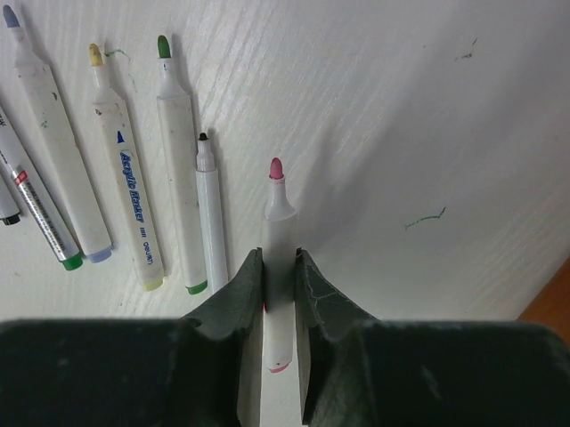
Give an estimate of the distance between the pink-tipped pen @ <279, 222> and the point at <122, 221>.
0.091 meters.

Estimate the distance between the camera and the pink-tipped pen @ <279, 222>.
0.123 meters.

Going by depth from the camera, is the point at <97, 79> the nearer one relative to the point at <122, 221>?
Yes.

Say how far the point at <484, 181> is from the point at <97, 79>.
0.148 meters.

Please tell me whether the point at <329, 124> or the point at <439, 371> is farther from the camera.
The point at <329, 124>.

